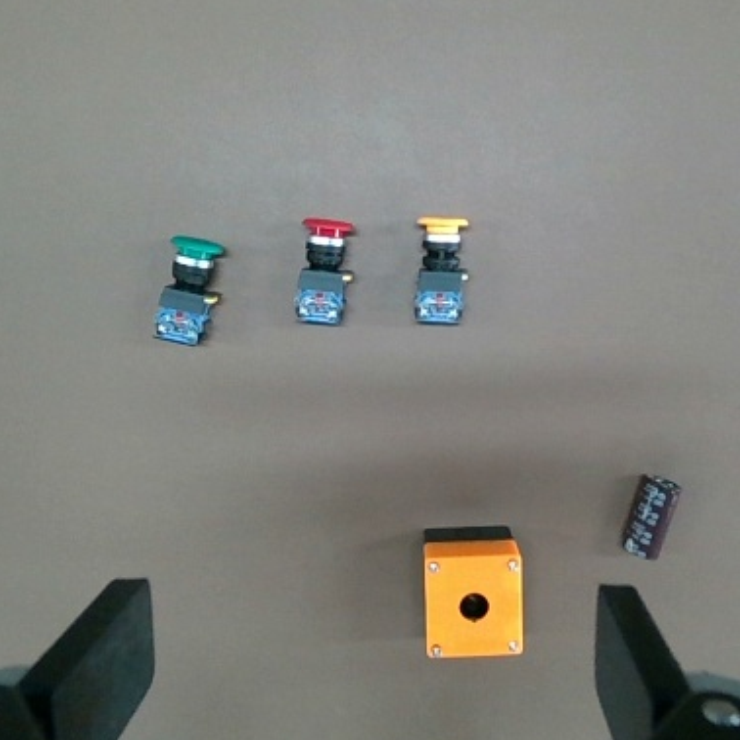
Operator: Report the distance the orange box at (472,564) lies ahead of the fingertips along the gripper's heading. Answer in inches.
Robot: 14.9 in.
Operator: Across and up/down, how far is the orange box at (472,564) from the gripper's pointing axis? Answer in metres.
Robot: 0.045 m right, 0.160 m down.
